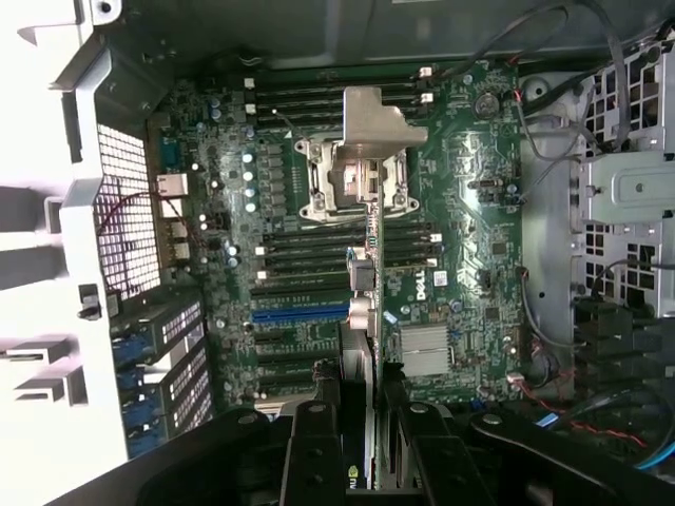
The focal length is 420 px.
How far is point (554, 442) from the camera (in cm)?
9.0
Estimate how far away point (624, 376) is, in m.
0.30
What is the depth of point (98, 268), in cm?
21.3
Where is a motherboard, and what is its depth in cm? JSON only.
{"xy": [266, 220], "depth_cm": 35.9}
